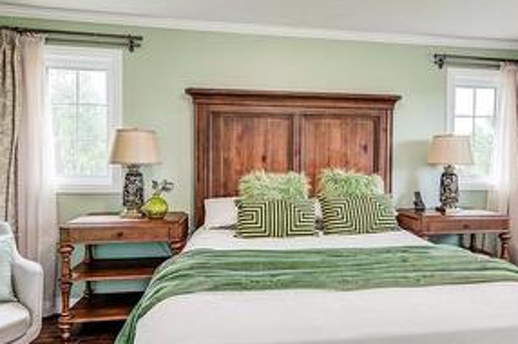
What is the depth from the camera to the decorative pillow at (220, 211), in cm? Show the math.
Edge pixels: (204, 212), (237, 212)
Real size across the view: about 27.0 cm
Apparent size = 237 - 204 = 33 px
Focal length: about 420 px
Depth = focal length * real size / apparent size = 420 * 27.0 / 33 = 343.6 cm
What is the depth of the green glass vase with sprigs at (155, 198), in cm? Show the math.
Edge pixels: (163, 179), (155, 218)
Real size across the view: about 31.7 cm
Apparent size = sqrt((163 - 155)^2 + (218 - 179)^2) = 40 px
Depth = focal length * real size / apparent size = 420 * 31.7 / 40 = 332.9 cm
